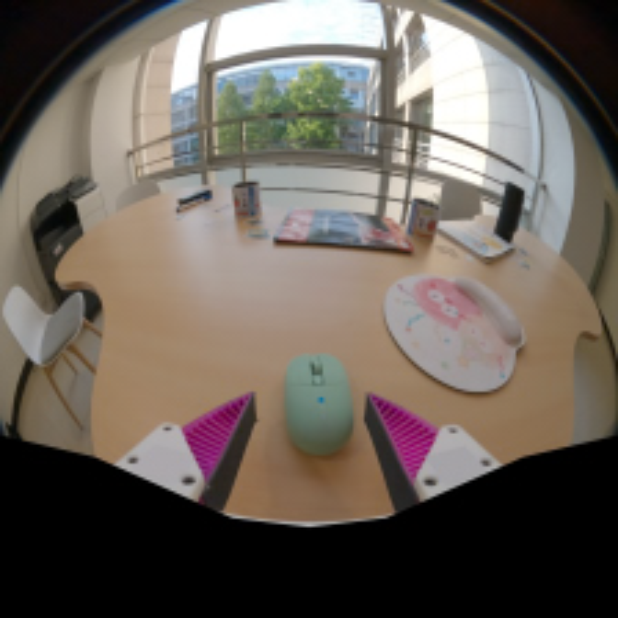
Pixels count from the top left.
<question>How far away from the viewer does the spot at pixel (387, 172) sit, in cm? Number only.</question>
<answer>156.7</answer>
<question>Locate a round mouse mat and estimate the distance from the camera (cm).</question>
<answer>(451, 326), 28.8 centimetres</answer>
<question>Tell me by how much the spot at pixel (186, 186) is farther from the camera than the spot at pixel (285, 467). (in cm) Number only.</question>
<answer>176.2</answer>
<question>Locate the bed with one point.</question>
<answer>Not in the image.</answer>
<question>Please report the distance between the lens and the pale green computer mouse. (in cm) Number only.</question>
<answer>18.0</answer>
